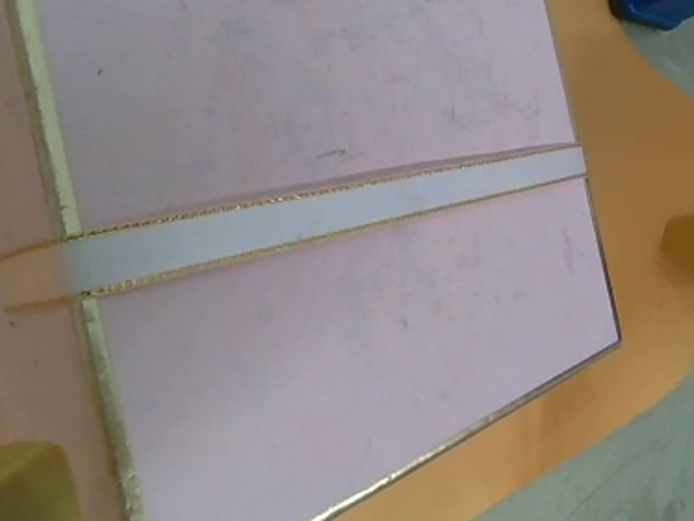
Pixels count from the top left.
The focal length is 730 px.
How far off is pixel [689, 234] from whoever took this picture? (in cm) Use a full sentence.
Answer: From the lens, pixel [689, 234] is about 26.8 cm away.
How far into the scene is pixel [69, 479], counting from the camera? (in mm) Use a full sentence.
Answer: The range from the camera to pixel [69, 479] is 102 mm.
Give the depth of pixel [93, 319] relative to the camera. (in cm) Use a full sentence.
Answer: Pixel [93, 319] appears at a camera distance of 11.6 cm.
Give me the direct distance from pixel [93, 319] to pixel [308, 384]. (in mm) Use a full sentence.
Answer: Pixel [308, 384] lies at a distance from pixel [93, 319] of about 42 mm.
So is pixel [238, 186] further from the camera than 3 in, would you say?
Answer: Yes.
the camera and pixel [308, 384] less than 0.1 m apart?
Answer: No.
